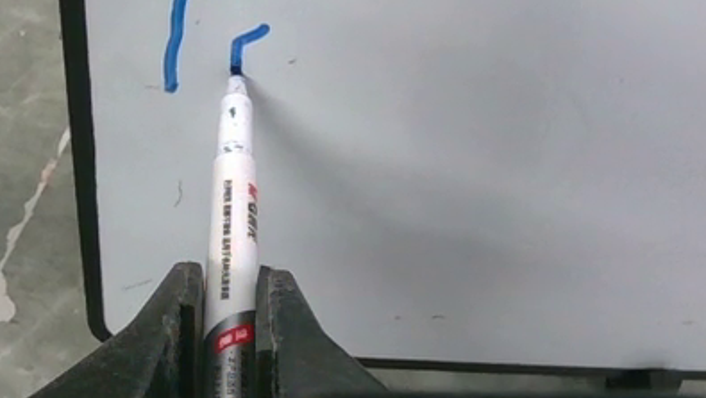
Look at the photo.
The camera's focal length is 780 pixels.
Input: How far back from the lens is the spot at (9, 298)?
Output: roughly 28.7 centimeters
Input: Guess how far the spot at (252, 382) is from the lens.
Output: roughly 12.6 centimeters
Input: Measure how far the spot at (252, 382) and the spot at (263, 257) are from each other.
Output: roughly 12.2 centimeters
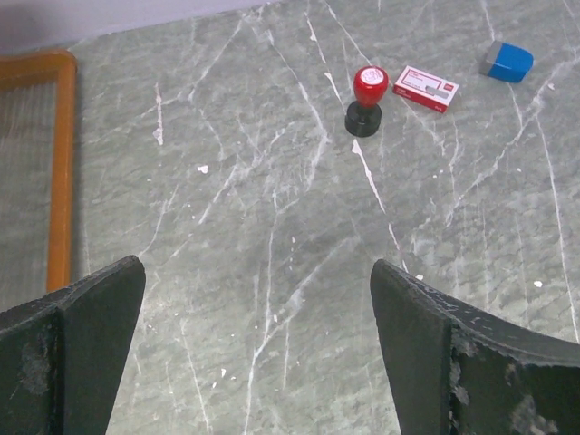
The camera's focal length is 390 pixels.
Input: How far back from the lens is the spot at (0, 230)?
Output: roughly 41.1 centimeters
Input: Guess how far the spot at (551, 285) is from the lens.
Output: roughly 38.2 centimeters
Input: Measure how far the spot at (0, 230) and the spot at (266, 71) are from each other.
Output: roughly 36.9 centimeters
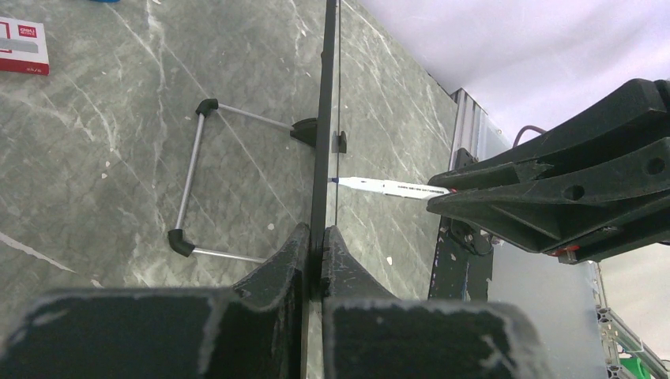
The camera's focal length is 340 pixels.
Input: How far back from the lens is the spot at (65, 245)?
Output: roughly 23.3 centimeters
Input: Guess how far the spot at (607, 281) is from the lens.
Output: roughly 87.4 centimeters
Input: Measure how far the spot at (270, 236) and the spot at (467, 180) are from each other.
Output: roughly 19.2 centimeters
